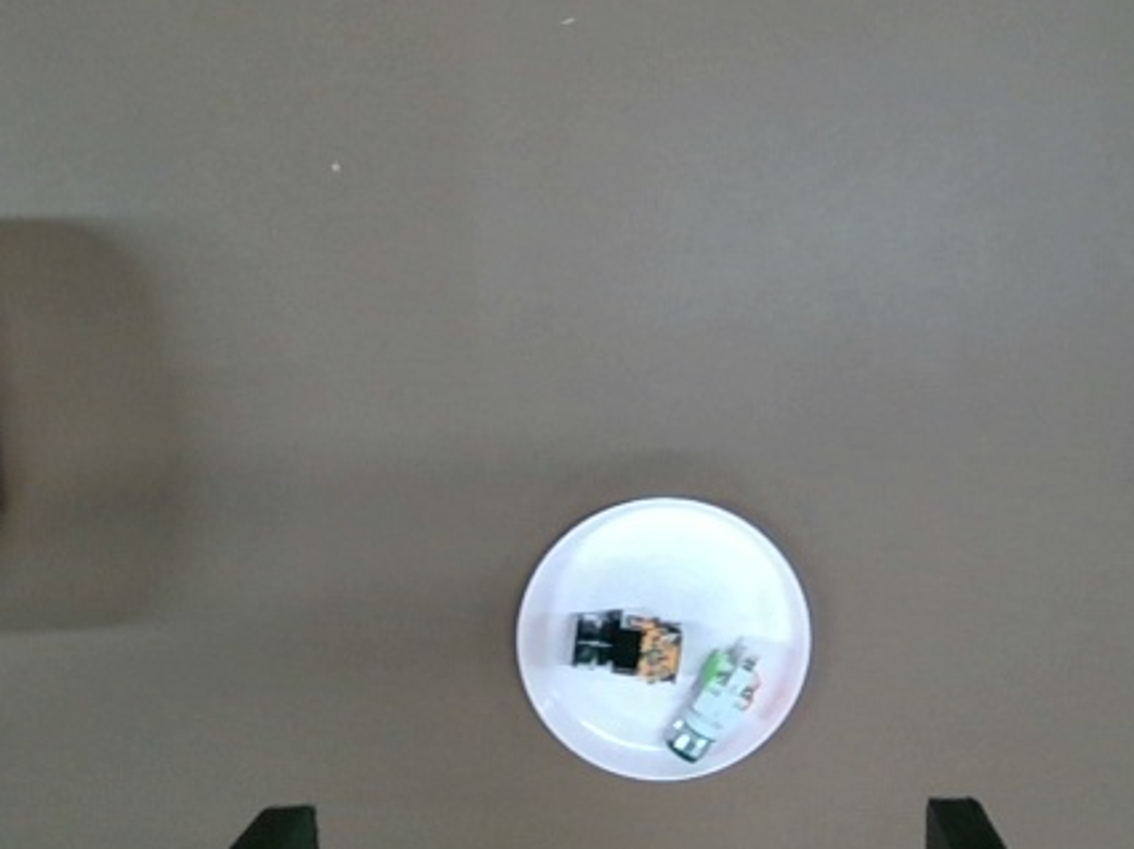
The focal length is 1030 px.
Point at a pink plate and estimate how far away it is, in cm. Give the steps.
Pixel: (664, 549)
Opposite edges: (515, 640), (810, 640)
Apparent span = 810 − 515 = 295 px
Actual span ≈ 18.8 cm
Depth = focal length × actual span / apparent span = 1030 × 18.8 / 295 = 65.6 cm
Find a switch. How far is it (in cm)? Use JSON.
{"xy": [626, 648], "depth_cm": 64.0}
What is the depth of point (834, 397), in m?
0.66
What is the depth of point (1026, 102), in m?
0.64
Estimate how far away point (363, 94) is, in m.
0.62
